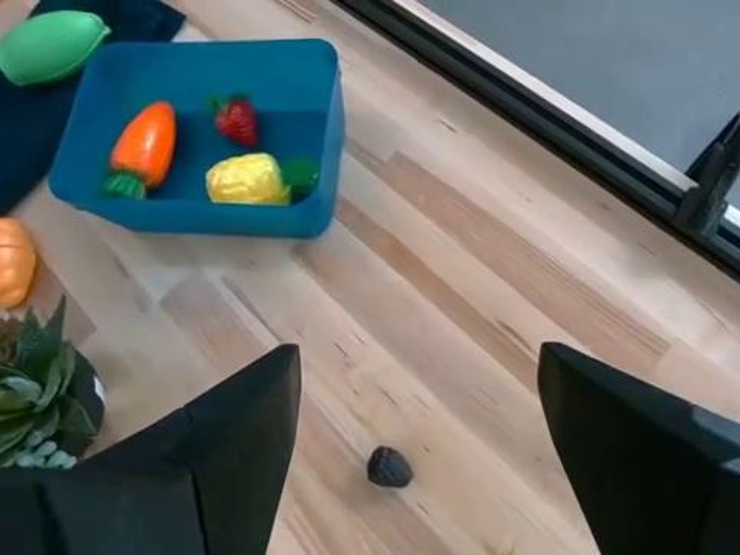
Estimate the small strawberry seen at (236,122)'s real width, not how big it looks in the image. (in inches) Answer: 1.2 in
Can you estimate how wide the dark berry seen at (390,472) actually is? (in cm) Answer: 2.5 cm
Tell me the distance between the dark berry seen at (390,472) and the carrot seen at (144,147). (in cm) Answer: 28.6 cm
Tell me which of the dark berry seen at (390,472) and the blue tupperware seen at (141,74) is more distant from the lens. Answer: the blue tupperware
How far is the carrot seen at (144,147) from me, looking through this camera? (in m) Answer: 0.366 m
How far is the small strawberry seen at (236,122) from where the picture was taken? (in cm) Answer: 37.1 cm
